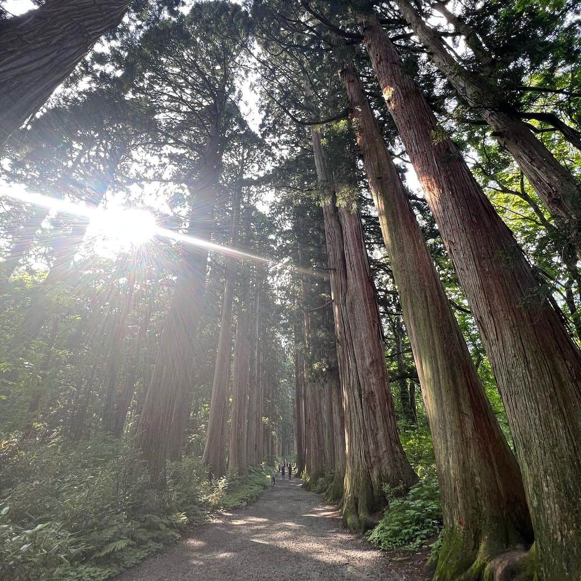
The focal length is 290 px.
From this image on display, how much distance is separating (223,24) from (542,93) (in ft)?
30.5

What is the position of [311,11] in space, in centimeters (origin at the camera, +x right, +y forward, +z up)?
(40, 563, 543)

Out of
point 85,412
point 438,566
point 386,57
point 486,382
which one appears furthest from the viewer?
point 85,412

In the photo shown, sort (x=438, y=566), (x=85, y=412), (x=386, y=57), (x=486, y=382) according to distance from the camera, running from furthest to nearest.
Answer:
(x=85, y=412) → (x=486, y=382) → (x=386, y=57) → (x=438, y=566)

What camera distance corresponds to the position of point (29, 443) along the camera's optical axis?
6.79 m

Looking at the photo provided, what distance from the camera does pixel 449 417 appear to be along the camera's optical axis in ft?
11.1

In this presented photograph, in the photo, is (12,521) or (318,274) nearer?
(12,521)

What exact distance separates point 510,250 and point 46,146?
13.8 meters

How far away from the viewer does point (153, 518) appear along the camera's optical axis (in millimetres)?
5383

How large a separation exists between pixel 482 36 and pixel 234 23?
317 inches

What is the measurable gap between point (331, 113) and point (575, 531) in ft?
25.6

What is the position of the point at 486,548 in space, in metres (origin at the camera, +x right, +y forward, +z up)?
(1.79, 2.65, -2.36)

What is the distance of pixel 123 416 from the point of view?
16.2 metres

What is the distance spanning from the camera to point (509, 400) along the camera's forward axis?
2545mm

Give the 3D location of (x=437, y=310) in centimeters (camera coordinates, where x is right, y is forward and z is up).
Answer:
(201, 395, -27)

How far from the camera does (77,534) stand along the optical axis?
4281 millimetres

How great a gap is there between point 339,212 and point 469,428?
7036mm

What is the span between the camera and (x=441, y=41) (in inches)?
191

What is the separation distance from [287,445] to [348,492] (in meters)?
59.4

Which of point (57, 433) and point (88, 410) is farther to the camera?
point (88, 410)

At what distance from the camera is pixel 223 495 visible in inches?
378

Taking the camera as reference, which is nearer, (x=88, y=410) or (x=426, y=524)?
(x=426, y=524)

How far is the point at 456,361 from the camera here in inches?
141
